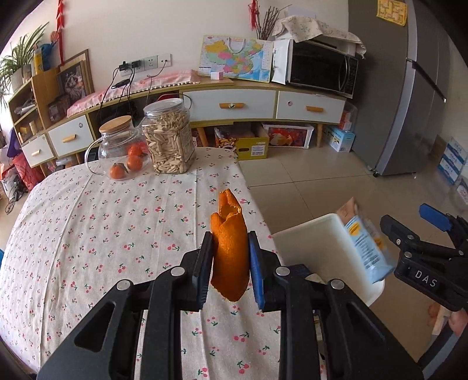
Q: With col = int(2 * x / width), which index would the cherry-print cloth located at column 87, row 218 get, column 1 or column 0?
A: column 0
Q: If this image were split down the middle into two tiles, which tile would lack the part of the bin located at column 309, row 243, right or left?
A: left
